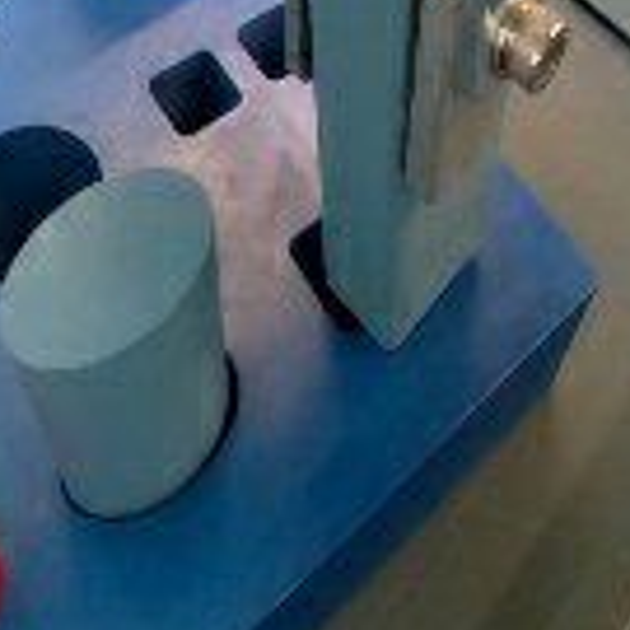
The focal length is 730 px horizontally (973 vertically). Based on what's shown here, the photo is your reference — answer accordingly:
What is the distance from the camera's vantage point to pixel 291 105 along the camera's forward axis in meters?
0.227

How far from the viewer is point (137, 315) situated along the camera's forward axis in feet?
0.441

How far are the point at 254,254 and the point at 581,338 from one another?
12.3cm

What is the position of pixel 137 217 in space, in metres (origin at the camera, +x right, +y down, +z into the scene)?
(-0.035, -0.014, 0.143)

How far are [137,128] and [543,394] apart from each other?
145 mm

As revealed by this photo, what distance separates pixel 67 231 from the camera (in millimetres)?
141

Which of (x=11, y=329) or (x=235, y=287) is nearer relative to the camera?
(x=11, y=329)

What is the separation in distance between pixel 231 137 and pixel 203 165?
1.2 centimetres

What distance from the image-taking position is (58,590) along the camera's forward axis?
163 mm

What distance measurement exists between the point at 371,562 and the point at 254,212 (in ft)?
0.262

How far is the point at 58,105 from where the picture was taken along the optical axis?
0.222m

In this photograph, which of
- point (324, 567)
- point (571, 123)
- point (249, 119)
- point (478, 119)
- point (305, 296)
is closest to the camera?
point (478, 119)

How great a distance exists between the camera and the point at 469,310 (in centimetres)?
19.9

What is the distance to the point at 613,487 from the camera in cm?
23.2

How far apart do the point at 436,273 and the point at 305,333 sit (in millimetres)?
36

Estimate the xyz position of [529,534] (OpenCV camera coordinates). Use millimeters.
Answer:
(66, 50, 225)

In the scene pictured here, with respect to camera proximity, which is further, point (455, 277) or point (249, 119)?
point (249, 119)

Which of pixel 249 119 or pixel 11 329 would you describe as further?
pixel 249 119

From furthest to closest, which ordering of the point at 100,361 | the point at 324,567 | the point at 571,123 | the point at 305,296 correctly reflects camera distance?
1. the point at 571,123
2. the point at 305,296
3. the point at 324,567
4. the point at 100,361

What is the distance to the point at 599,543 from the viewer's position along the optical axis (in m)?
0.224

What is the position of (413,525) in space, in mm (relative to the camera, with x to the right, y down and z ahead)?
(29, 46, 216)

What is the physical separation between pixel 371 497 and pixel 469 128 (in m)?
0.069

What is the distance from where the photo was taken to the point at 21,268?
13.7cm
